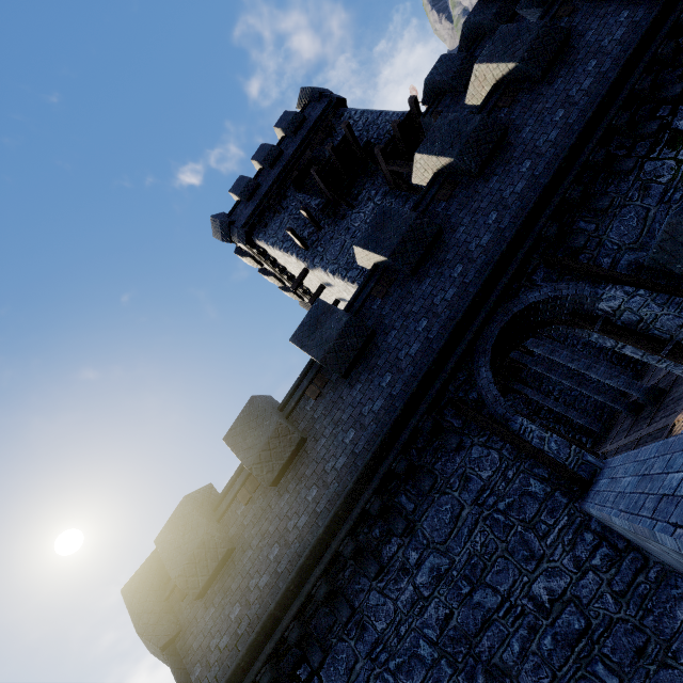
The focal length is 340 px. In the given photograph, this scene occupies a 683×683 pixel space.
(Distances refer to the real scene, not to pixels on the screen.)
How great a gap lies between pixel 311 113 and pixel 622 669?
25.7 metres

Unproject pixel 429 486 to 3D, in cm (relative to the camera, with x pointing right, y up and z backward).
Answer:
(176, -289, -682)

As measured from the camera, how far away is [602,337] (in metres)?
7.99

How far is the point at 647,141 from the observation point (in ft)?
24.4

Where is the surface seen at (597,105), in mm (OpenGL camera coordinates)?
(5754, 5321, -7688)

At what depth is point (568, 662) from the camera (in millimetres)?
5242

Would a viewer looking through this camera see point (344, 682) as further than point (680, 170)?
No

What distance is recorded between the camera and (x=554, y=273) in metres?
7.35

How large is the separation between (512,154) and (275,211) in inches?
573

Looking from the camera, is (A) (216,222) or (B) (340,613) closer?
(B) (340,613)

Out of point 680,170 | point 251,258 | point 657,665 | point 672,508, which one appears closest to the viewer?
point 672,508

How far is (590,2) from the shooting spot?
29.0ft

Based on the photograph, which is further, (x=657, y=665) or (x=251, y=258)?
(x=251, y=258)

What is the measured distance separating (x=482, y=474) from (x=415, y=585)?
96.7 inches

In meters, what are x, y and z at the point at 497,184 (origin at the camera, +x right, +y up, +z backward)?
(3.75, 3.78, -8.20)

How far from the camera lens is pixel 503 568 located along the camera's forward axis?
600 cm

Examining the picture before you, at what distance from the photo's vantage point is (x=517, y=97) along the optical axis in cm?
884

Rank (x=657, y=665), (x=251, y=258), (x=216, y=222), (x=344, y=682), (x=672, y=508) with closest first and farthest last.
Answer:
(x=672, y=508) < (x=657, y=665) < (x=344, y=682) < (x=216, y=222) < (x=251, y=258)

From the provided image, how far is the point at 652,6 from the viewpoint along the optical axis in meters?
7.98

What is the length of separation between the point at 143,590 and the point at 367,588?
573 cm

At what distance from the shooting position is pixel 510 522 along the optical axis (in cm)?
618

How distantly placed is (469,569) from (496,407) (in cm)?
301

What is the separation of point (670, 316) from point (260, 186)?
20.5 m
